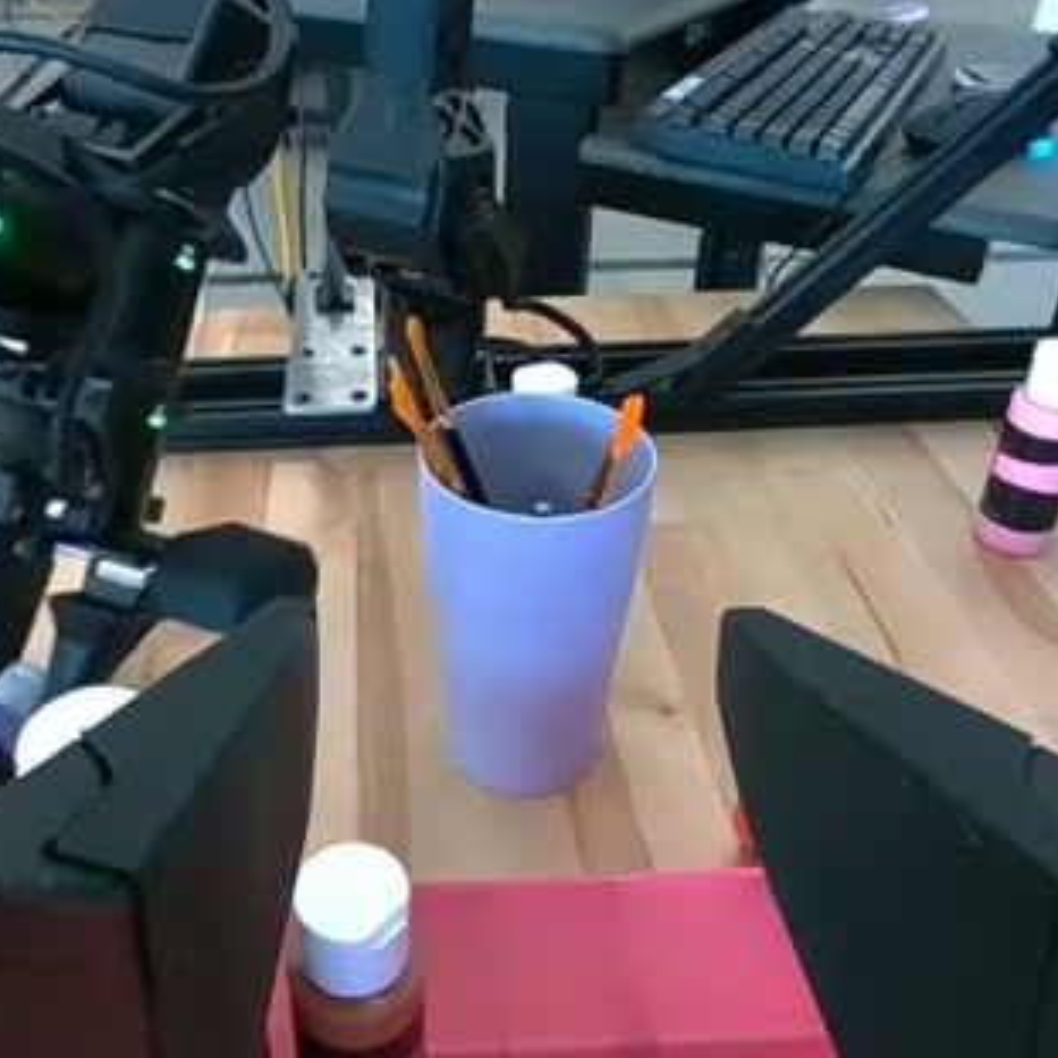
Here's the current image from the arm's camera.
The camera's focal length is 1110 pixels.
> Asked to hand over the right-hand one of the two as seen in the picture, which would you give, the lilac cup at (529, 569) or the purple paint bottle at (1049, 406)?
the purple paint bottle
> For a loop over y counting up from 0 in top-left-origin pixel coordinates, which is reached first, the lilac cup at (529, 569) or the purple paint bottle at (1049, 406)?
the purple paint bottle
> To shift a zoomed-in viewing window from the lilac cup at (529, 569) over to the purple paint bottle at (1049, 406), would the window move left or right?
right
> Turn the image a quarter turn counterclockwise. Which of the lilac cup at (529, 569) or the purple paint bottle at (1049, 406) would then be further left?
the purple paint bottle
